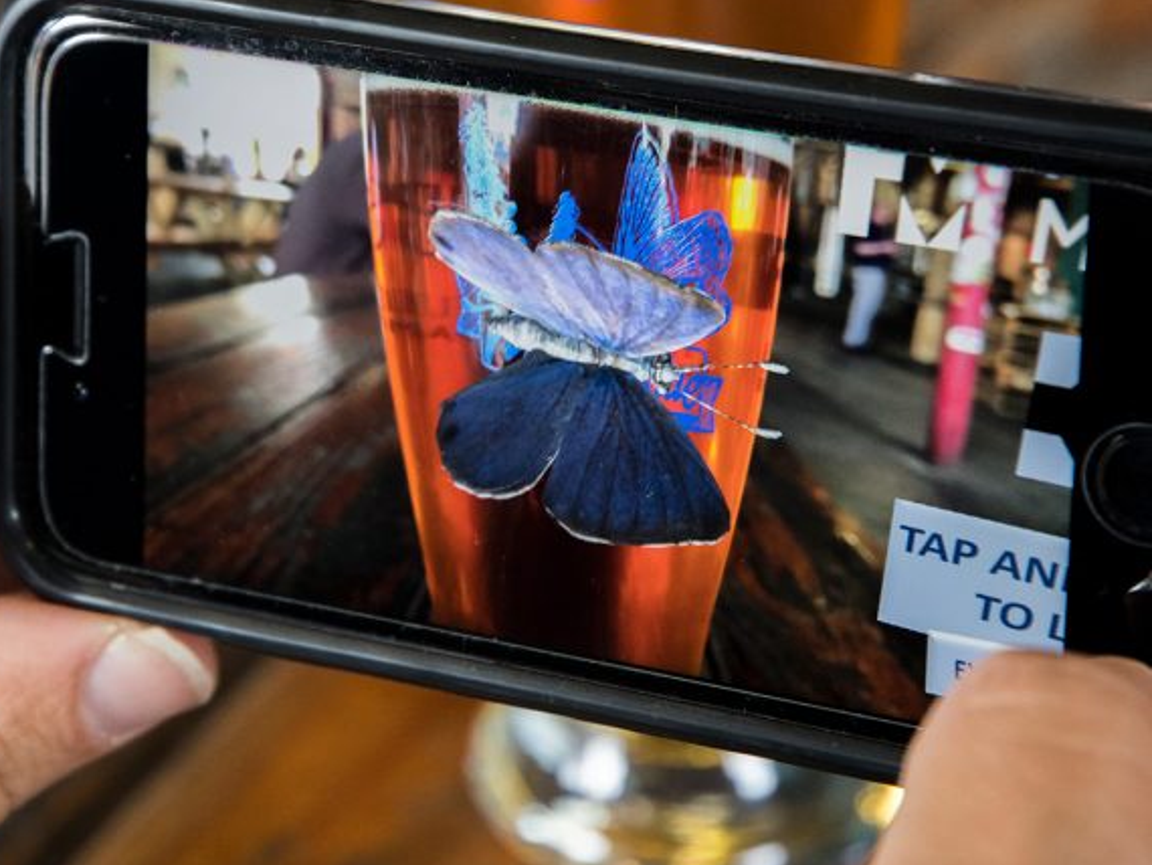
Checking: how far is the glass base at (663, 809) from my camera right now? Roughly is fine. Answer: roughly 48 cm
